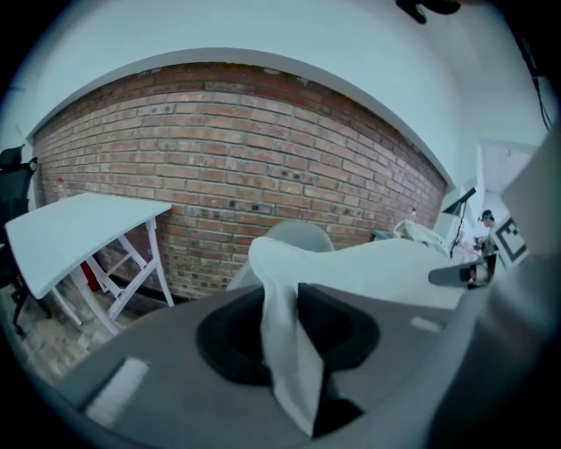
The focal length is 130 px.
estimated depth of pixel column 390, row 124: 52.9 centimetres.
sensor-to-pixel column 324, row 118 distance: 52.2 centimetres.
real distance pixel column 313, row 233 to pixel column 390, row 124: 78.8 centimetres.
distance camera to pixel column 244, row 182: 56.5 centimetres.
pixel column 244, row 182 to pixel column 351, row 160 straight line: 56.3 centimetres.
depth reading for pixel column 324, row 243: 53.0 centimetres.
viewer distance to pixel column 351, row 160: 61.9 centimetres.
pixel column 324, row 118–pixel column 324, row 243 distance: 58.3 centimetres.
